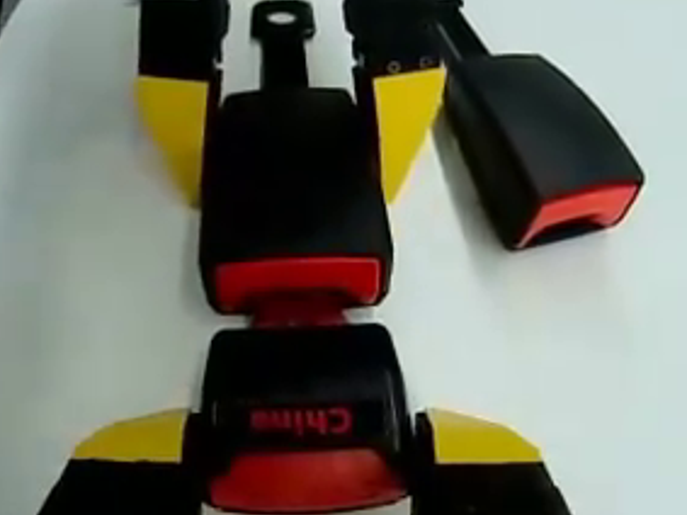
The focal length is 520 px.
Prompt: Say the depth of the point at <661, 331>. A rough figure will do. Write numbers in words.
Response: one hundred sixty-two millimetres

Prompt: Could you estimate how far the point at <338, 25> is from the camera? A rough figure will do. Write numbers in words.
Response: two hundred twenty-six millimetres

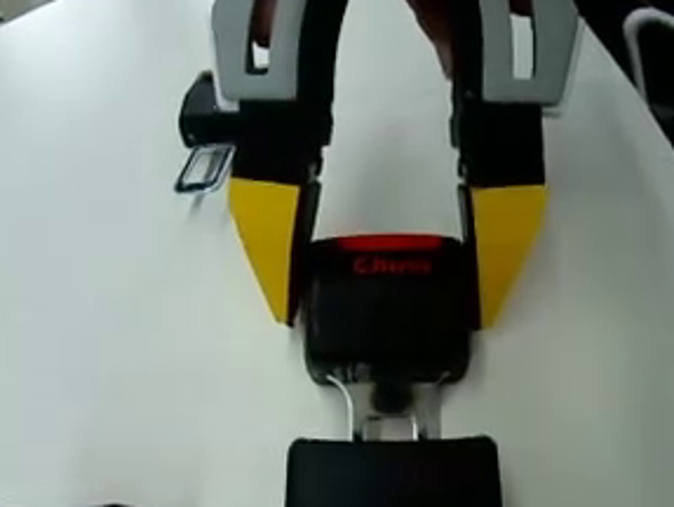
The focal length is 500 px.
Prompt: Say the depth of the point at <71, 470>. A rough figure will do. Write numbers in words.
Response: one hundred thirty-nine millimetres

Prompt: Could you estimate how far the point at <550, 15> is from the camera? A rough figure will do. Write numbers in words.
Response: one hundred fifteen millimetres

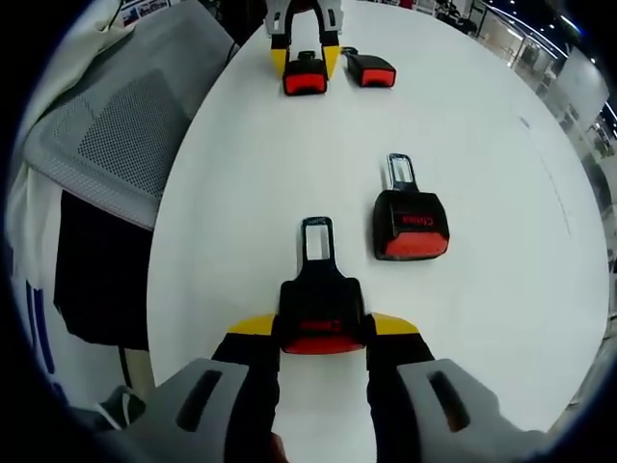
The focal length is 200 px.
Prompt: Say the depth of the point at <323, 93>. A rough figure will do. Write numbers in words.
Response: two hundred nine millimetres

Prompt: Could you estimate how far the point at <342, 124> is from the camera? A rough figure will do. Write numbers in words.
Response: one hundred ninety-one millimetres

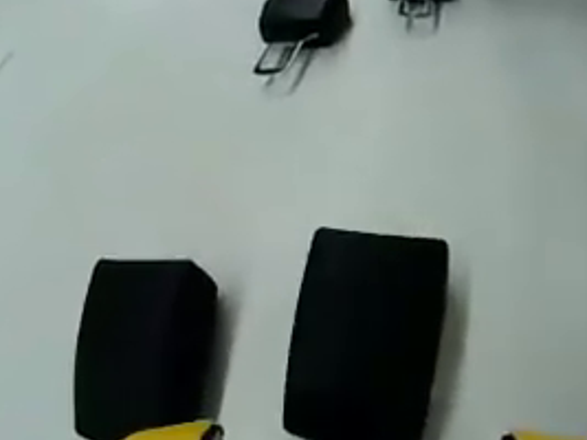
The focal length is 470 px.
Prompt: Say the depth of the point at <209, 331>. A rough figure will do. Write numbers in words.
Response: one hundred eighty-one millimetres

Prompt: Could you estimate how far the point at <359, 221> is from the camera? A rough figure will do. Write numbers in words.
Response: two hundred four millimetres

